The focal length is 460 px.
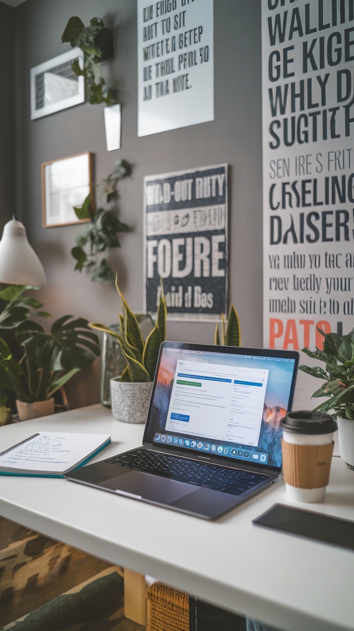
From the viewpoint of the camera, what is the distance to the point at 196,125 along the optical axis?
1581mm

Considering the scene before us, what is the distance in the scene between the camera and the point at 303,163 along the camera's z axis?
1.33m

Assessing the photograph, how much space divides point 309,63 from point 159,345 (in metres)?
0.91

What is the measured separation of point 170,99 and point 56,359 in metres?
0.99

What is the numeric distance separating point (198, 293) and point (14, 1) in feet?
5.74

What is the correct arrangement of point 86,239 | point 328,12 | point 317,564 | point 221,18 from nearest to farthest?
1. point 317,564
2. point 328,12
3. point 221,18
4. point 86,239

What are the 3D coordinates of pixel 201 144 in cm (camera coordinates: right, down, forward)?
(8, -58, 157)

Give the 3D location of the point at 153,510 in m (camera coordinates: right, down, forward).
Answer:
(-0.04, 0.35, 0.83)

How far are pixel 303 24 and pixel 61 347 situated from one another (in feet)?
4.03

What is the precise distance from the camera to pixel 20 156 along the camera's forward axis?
2.27 metres

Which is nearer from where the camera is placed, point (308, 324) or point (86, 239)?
point (308, 324)

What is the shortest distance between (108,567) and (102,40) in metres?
2.04

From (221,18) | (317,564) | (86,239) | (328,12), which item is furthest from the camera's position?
(86,239)

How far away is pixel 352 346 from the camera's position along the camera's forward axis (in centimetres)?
100

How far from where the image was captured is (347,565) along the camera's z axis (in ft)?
2.14

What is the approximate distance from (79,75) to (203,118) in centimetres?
61

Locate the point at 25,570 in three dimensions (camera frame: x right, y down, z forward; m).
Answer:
(-0.57, 0.96, 1.76)

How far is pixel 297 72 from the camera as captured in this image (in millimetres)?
1328

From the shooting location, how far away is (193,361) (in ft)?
3.92

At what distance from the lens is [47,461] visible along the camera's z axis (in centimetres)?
103

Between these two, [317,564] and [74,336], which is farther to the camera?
[74,336]

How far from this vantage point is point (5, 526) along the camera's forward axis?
1.94 meters

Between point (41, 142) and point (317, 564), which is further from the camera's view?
point (41, 142)
